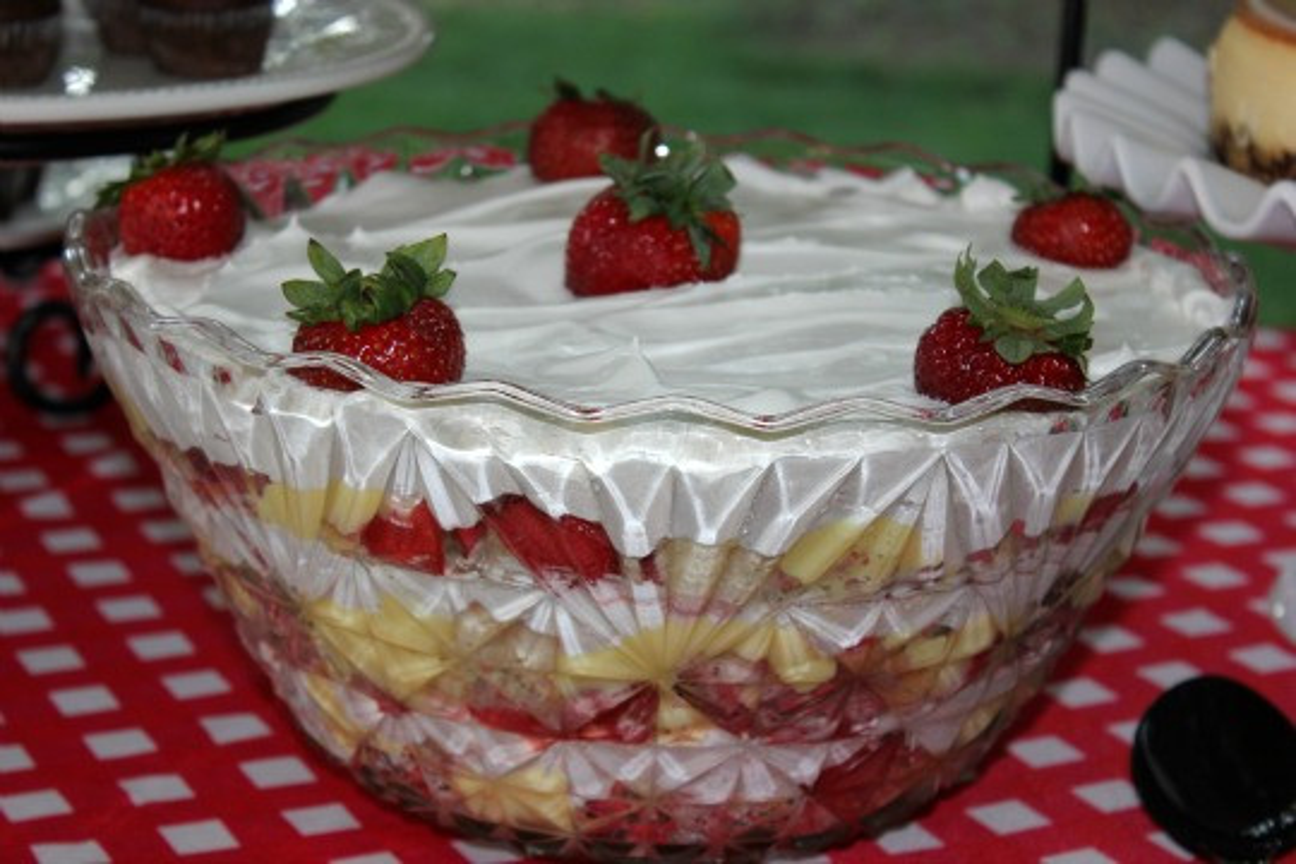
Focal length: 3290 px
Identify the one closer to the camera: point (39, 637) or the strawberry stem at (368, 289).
The strawberry stem at (368, 289)
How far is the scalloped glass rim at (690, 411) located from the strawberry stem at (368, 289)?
8.1 cm
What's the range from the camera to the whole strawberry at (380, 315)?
67.0 cm
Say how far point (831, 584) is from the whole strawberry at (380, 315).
10.7 cm
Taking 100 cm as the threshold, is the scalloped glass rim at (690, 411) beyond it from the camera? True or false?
False
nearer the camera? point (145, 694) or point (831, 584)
Point (831, 584)
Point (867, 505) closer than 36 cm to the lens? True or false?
False
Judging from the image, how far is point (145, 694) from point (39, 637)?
4.2 cm
